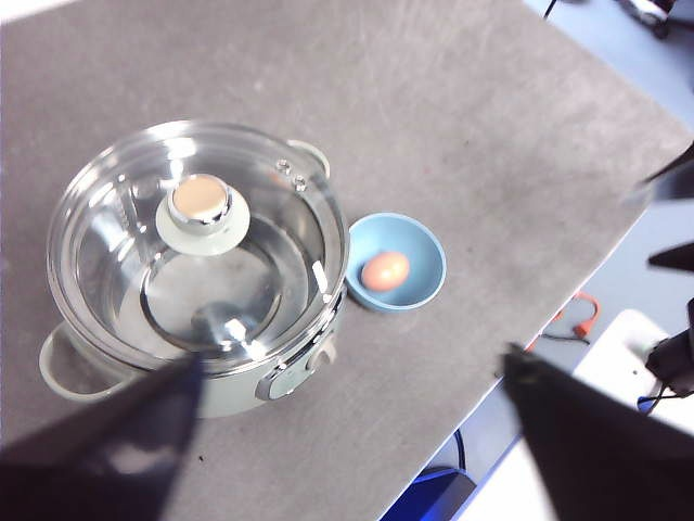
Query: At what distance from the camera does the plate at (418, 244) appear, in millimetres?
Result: 564
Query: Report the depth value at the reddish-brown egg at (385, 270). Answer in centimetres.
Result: 53.9
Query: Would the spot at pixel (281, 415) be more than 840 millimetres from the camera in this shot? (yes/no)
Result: No
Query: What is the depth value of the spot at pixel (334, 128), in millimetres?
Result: 688
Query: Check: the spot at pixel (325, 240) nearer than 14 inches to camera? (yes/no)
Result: No
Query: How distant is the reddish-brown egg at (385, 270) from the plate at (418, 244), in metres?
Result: 0.055
